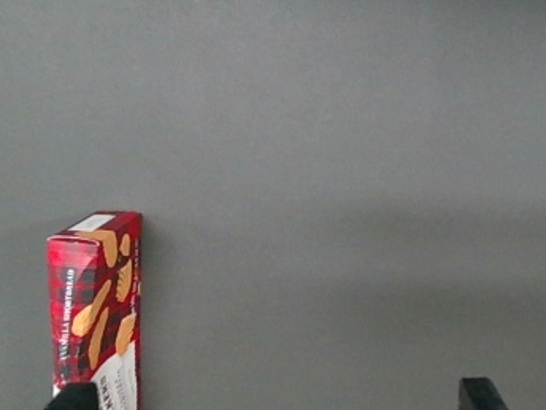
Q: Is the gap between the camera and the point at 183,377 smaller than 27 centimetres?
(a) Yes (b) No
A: (b)
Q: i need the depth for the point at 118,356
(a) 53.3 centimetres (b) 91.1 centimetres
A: (a)
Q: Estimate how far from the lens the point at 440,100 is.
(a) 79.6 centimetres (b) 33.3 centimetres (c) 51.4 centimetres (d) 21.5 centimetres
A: (c)
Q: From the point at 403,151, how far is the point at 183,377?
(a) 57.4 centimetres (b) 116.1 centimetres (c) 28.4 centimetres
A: (c)
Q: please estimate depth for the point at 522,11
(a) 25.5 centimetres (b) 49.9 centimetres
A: (b)
